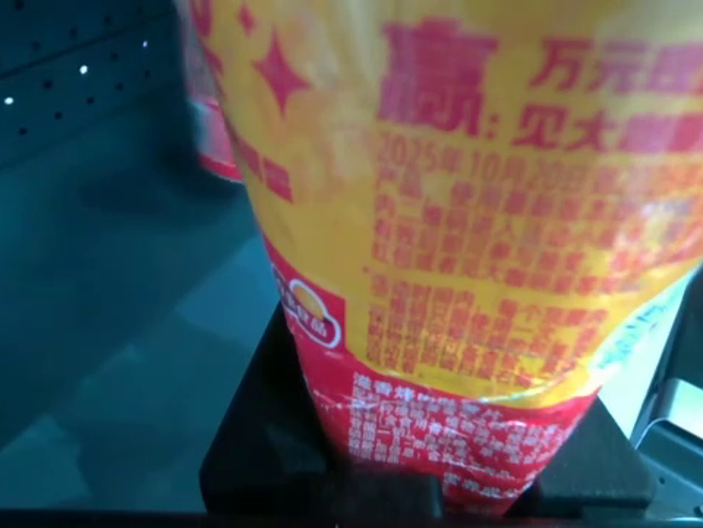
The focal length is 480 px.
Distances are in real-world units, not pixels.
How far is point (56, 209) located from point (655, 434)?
505 millimetres

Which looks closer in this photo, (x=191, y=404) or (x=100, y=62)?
(x=191, y=404)

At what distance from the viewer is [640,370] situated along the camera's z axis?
1.646ft

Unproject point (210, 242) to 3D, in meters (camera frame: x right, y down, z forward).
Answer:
(-0.088, -0.013, 0.300)

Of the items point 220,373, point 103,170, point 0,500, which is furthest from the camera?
point 103,170

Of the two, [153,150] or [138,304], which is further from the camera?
[153,150]

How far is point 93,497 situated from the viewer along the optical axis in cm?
20.1

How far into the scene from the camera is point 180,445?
22.3cm

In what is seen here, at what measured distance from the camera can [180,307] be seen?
0.879ft

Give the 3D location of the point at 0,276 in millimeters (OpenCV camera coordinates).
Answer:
(-187, 7, 255)

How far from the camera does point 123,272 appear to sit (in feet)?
0.895

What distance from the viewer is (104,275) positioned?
26.9 centimetres

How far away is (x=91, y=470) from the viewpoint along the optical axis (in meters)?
0.208

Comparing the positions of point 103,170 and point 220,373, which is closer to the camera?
point 220,373

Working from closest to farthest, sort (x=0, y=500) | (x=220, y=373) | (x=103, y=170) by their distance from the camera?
1. (x=0, y=500)
2. (x=220, y=373)
3. (x=103, y=170)

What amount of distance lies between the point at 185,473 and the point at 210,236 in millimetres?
142

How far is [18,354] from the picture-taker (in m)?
0.231

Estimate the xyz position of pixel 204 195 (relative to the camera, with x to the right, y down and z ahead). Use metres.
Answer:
(-0.099, -0.046, 0.323)

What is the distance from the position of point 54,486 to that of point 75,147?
22.1cm

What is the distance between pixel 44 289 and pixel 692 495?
0.521m

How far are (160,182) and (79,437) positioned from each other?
169 millimetres

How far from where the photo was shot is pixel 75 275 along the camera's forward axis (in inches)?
10.44
